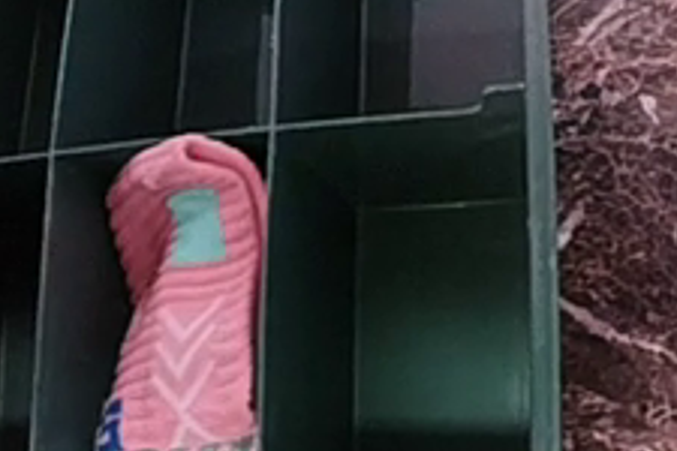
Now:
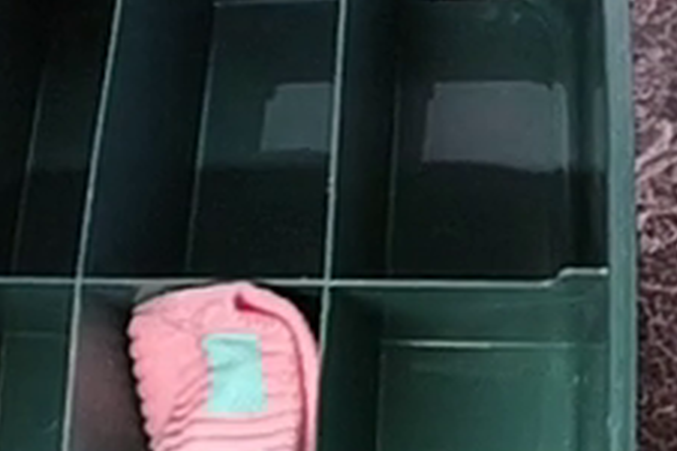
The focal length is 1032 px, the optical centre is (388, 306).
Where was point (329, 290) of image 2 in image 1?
[274, 135]
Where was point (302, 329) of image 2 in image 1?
[254, 176]
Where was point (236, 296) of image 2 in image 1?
[187, 147]
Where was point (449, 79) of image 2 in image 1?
out of view
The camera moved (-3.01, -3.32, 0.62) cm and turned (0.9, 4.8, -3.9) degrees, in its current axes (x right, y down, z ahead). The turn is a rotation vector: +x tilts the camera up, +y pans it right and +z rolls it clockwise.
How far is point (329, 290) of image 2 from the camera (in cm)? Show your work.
In image 1: (274, 135)
Lens distortion: small
Corrected for the turn = (274, 135) rotated by (-0.9, -4.8, 3.9) degrees = (197, 139)
Parallax in y = 139 - 290 = -151 px
Pixels from centre = 139 - 306 = -167 px
Depth = (focal length * move down - pixels from centre * move ahead) / parallax = (1032 * (-3.32) - (-167) * 0.62) / (-151) = (-3426.24 - (-103.54)) / (-151) = -3322.7 / (-151) = 22.0 cm
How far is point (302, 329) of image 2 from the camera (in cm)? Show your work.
In image 1: (254, 176)
Lens distortion: small
Corrected for the turn = (254, 176) rotated by (-0.9, -4.8, 3.9) degrees = (174, 179)
Parallax in y = 179 - 329 = -150 px
Pixels from centre = 179 - 306 = -127 px
Depth = (focal length * move down - pixels from centre * move ahead) / parallax = (1032 * (-3.32) - (-127) * 0.62) / (-150) = (-3426.24 - (-78.74)) / (-150) = -3347.5 / (-150) = 22.3 cm
